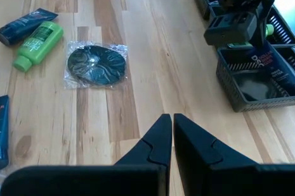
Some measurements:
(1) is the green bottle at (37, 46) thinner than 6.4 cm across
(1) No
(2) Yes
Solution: (2) Yes
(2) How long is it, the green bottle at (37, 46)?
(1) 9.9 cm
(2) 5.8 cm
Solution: (1) 9.9 cm
